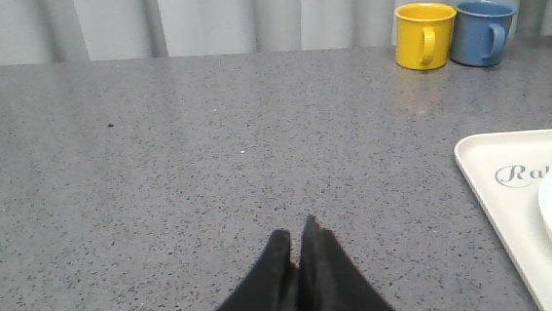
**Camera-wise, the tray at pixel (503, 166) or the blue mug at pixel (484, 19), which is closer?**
the tray

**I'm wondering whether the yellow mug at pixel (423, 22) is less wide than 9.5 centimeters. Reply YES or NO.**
YES

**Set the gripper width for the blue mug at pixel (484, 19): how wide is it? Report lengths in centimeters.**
6.7 centimeters

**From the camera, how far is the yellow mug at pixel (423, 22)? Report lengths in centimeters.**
58.5 centimeters

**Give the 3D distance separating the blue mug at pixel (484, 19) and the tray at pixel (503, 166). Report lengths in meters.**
0.240 meters

